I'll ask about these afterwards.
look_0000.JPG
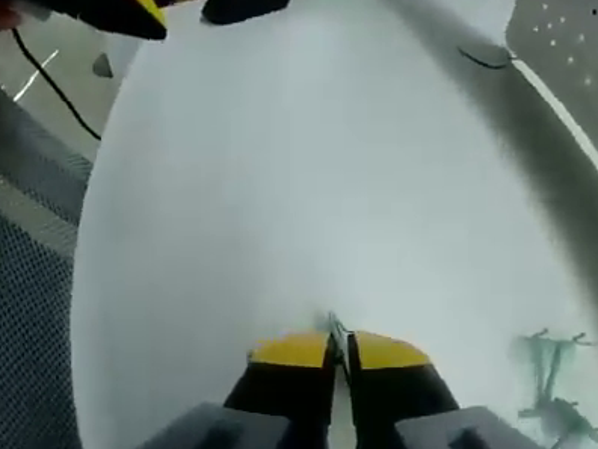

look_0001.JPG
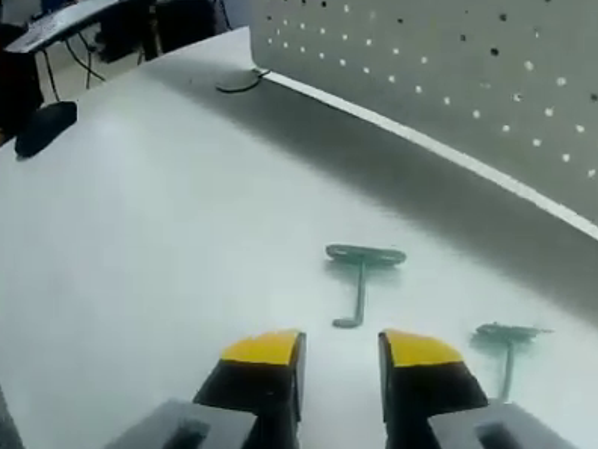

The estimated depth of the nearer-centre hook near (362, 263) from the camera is 178mm.
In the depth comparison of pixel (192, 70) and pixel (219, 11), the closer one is pixel (192, 70).
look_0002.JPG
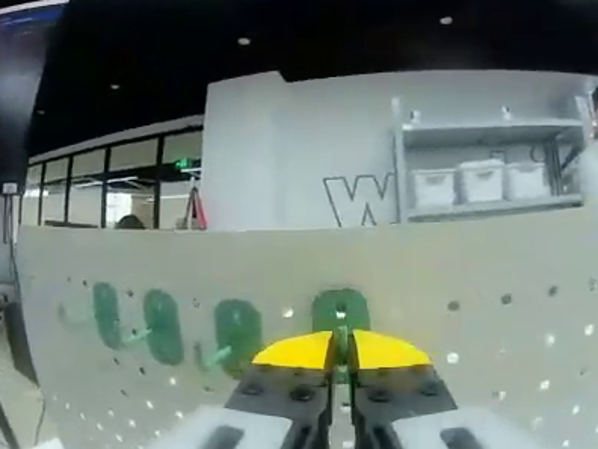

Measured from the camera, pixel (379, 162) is 2561mm away.
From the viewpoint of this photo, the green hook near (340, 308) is 140mm away.
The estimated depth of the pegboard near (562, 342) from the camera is 110mm.
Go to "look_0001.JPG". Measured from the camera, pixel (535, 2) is 119mm away.
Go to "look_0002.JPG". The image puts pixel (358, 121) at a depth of 2632mm.
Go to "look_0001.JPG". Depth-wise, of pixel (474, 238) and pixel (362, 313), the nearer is pixel (362, 313).
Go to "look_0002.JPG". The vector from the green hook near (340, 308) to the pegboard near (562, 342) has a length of 115mm.
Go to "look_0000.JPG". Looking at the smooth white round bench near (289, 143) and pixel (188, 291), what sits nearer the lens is pixel (188, 291).
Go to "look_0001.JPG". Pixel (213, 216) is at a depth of 213mm.
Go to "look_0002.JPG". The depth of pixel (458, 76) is 2370mm.
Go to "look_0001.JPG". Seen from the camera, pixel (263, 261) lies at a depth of 188mm.
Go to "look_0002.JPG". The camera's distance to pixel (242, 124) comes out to 2740mm.
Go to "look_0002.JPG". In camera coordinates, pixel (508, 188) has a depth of 1769mm.
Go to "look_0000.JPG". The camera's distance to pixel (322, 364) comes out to 84mm.
